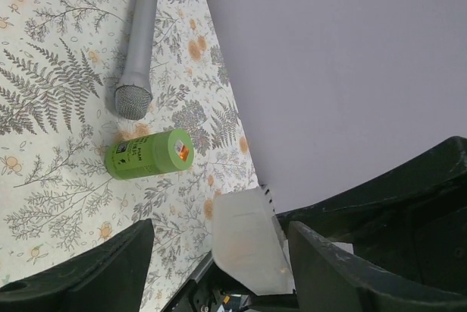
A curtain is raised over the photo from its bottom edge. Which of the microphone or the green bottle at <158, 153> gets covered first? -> The green bottle.
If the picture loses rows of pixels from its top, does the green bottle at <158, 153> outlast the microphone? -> Yes.
